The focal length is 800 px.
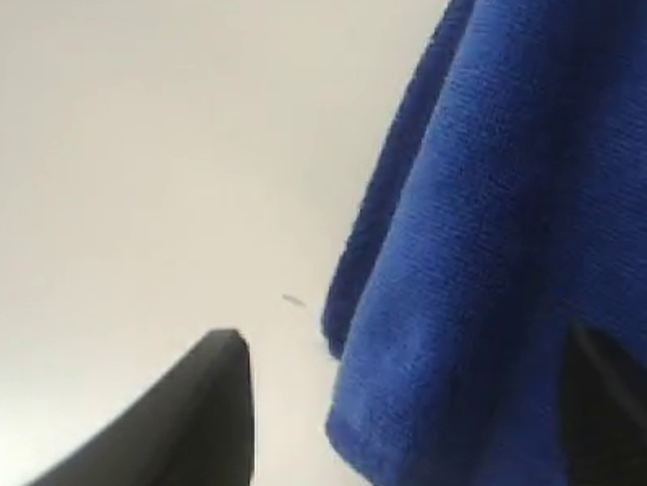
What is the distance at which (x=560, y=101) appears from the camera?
148 mm

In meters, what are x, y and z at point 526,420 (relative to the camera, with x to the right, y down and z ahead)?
(0.037, 0.033, 0.149)

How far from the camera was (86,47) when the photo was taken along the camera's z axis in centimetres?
25.0

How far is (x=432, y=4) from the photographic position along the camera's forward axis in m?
0.189

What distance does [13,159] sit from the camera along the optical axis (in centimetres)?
26.0

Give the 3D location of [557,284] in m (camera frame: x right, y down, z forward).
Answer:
(0.044, 0.008, 0.150)

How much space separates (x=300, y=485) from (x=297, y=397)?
0.063 ft

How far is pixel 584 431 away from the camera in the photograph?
0.343 ft

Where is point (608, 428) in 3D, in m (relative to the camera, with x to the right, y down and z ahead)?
(0.034, 0.022, 0.095)

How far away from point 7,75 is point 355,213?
14.1cm

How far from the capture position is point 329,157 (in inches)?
7.84

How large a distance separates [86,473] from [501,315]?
0.279 ft

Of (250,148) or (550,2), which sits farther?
(250,148)

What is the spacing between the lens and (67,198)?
24.5cm

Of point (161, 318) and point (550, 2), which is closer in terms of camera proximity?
point (550, 2)

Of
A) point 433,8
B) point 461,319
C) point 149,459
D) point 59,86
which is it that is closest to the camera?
point 149,459

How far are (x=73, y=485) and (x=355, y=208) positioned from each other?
0.120 m

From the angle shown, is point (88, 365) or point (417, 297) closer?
point (417, 297)

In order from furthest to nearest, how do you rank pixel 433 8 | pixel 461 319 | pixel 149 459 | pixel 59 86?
1. pixel 59 86
2. pixel 433 8
3. pixel 461 319
4. pixel 149 459

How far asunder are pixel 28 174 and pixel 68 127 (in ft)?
0.067

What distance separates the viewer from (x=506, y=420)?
0.490 feet

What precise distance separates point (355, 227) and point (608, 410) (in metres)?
0.093

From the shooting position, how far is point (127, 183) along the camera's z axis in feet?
0.765
